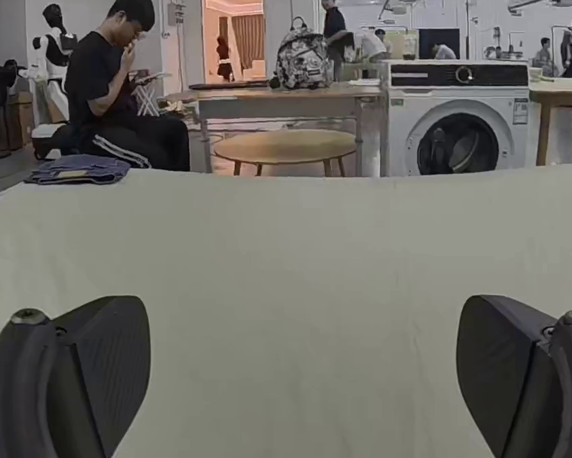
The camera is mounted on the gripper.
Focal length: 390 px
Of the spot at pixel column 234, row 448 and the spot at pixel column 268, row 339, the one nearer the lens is the spot at pixel column 234, row 448.
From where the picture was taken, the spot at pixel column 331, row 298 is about 528 mm away.
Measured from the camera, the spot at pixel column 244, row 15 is 5992 mm away.
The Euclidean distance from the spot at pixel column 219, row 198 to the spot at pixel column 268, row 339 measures 493 mm.
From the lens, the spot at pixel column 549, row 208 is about 696 mm away.
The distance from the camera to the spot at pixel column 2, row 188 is 2755 mm.
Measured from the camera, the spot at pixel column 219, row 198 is 889 mm away.
